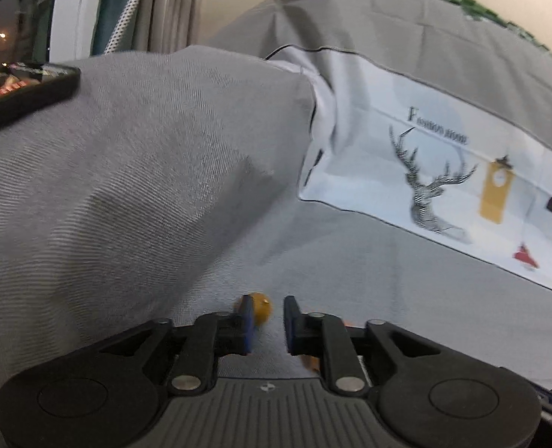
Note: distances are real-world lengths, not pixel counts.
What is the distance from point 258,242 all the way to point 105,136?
0.660 feet

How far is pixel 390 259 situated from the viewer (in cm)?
31.1

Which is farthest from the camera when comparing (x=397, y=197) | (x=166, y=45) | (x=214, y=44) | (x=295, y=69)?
(x=166, y=45)

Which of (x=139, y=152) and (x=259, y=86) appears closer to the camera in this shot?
(x=139, y=152)

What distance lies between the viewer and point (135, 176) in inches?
3.74

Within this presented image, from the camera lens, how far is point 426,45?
38.3 centimetres

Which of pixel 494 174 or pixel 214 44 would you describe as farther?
pixel 214 44

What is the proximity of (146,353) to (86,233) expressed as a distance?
4.2 cm

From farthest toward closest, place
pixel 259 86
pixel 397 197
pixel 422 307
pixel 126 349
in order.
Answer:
pixel 397 197
pixel 422 307
pixel 259 86
pixel 126 349

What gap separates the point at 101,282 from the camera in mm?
83

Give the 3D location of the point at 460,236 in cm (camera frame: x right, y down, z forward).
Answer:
(30.7, 1.8, 39.4)

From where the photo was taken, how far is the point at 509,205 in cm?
40.6

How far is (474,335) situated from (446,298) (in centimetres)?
5.8

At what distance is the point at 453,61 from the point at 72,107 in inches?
22.19

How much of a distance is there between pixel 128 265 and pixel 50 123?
70 mm

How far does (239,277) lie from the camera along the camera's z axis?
0.783ft

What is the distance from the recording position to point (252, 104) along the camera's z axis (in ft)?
0.637

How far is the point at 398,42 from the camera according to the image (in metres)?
0.395

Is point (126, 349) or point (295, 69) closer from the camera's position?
point (126, 349)

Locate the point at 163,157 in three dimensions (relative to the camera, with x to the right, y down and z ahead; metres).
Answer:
(-0.047, -0.028, 0.110)

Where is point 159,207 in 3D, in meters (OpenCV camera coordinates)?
(-0.047, -0.007, 0.105)

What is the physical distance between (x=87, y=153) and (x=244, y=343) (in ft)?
0.307

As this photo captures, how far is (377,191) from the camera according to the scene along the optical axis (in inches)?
17.59
